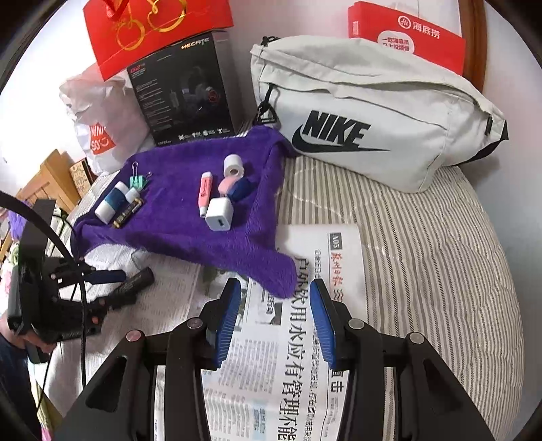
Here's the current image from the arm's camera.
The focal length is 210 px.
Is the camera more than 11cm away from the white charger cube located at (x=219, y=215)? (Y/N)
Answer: Y
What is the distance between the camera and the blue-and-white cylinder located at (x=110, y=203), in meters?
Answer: 0.279m
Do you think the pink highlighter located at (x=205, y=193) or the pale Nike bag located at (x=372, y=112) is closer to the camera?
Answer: the pale Nike bag
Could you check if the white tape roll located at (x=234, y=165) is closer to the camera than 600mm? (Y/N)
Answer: Y
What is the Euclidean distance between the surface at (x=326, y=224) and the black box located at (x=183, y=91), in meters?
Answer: 0.370m
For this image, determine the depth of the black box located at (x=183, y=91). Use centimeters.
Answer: 31.5cm
